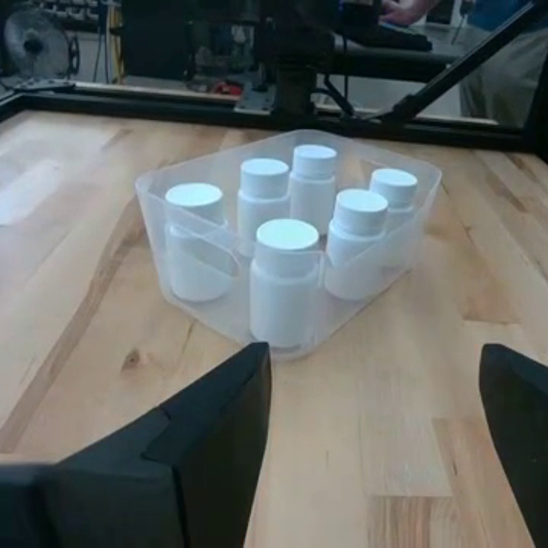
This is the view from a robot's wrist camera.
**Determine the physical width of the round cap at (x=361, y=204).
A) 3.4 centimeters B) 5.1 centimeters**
A

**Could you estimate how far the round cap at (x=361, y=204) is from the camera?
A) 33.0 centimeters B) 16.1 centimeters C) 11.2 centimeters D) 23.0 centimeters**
A

